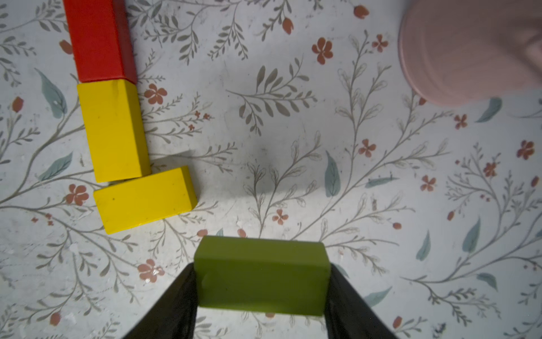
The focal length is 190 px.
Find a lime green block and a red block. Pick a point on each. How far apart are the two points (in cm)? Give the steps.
Lime green block: pixel (253, 274), depth ~ 7.9 cm
Red block: pixel (96, 18), depth ~ 11.8 cm
Gap in the image plane ~ 16.2 cm
Depth gap = 11.8 - 7.9 = 3.9 cm
Straight-line distance = sqrt(gap in the image plane**2 + depth gap**2) = sqrt(16.2**2 + 3.9**2) = 16.7 cm
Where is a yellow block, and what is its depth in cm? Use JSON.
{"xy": [110, 102], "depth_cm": 12.3}
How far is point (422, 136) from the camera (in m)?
0.158
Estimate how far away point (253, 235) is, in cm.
15.4
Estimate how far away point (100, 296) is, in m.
0.149
